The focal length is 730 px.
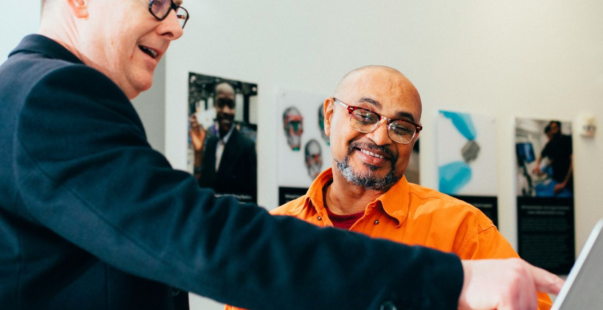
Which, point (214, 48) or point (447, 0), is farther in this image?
point (447, 0)

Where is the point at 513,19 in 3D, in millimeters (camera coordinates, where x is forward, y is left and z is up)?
(5682, -1622, 1040)

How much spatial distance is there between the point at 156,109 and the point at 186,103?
19 cm

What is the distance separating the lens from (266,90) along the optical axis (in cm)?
419

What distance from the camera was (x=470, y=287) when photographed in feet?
3.29

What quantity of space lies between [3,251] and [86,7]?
18.0 inches

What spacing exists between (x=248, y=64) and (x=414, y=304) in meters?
3.26

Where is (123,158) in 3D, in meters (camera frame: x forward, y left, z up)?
(0.97, 0.24, 0.00)

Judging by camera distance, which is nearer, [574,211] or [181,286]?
[181,286]

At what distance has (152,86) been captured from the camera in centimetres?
372

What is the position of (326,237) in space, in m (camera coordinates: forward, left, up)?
(0.98, -0.03, -0.11)

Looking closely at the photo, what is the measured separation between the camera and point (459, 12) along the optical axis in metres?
5.31

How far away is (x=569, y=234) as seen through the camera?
5.74 meters

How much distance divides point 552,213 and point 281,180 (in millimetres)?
2521

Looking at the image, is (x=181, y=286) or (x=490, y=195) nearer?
(x=181, y=286)

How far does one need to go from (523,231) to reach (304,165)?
2.05 metres

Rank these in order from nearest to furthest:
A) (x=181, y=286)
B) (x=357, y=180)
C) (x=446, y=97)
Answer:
(x=181, y=286)
(x=357, y=180)
(x=446, y=97)

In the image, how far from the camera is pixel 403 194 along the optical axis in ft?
7.72

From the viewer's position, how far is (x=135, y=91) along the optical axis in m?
1.36

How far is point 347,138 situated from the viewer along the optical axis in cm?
240

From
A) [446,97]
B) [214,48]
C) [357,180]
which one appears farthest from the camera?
[446,97]

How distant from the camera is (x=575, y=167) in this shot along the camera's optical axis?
5.90m

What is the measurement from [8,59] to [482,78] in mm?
4625
